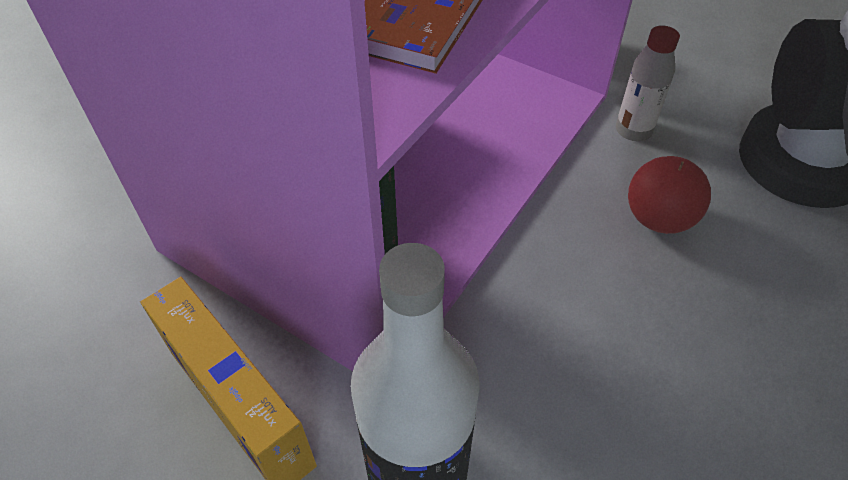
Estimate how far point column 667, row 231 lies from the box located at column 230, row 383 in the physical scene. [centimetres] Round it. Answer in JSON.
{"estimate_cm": 44}
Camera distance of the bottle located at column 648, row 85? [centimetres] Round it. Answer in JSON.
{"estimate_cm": 73}
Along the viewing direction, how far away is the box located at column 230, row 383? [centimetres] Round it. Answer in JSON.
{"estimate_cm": 50}
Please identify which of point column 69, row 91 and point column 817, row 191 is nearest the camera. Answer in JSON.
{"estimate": "point column 817, row 191"}
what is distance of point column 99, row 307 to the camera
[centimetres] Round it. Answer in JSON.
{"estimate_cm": 65}
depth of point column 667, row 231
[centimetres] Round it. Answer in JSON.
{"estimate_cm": 68}
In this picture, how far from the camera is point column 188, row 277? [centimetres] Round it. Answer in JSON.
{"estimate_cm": 67}
